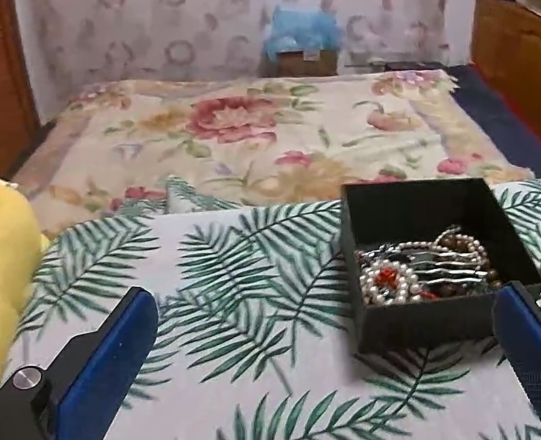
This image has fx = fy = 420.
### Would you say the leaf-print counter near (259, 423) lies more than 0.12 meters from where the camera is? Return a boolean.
True

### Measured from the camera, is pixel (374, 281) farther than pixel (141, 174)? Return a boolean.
False

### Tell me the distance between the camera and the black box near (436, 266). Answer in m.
0.302 meters.

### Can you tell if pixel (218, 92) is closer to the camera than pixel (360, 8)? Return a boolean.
True

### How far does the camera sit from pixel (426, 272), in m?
0.296 meters.

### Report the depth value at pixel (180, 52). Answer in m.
1.997 meters.

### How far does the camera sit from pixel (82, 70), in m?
1.999 meters.

